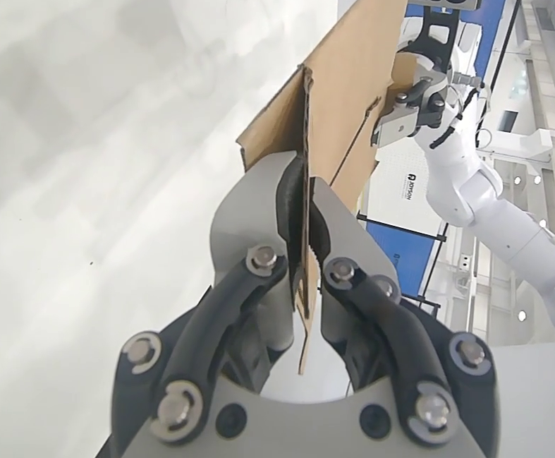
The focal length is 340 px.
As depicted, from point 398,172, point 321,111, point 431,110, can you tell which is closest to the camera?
point 321,111

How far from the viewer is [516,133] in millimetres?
5326

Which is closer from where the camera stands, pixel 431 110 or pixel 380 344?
pixel 380 344

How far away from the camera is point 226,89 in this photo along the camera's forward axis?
1.178 feet

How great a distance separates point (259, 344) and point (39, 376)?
0.840 ft

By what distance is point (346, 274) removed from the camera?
0.09 meters

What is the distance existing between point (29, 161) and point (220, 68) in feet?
0.66

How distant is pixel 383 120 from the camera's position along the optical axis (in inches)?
9.38

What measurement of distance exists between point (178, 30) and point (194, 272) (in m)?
0.27

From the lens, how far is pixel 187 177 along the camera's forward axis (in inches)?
13.83

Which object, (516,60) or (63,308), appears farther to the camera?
(516,60)

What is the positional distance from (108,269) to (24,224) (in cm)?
8.6

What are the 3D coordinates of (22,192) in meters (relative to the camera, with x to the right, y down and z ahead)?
(-0.155, -0.022, 0.212)

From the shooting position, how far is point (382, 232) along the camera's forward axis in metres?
4.17

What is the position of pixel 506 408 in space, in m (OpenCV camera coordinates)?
(0.262, 0.208, 0.380)

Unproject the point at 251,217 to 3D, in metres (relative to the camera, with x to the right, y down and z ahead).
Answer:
(-0.007, -0.003, 0.098)

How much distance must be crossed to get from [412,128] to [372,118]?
0.207ft

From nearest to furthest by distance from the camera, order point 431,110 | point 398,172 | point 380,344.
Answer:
point 380,344
point 431,110
point 398,172

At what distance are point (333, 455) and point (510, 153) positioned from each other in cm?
667.9

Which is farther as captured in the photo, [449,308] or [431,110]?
[449,308]

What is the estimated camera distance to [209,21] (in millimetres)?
298

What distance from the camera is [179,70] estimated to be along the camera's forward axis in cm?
28.9

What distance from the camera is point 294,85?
109 millimetres
